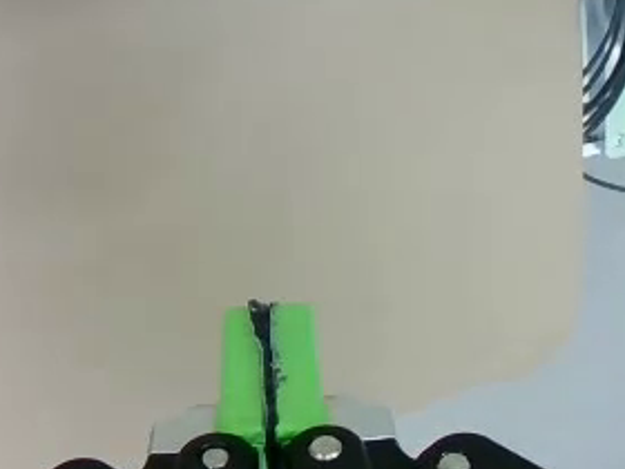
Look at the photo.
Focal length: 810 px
| the spot at (x=54, y=36) camera range (centimeters) | 36.8 |
| the spot at (x=512, y=182) camera range (centimeters) | 47.2 |
| the spot at (x=293, y=157) camera range (centimeters) | 42.8 |
| the spot at (x=99, y=39) camera range (centimeters) | 37.4 |
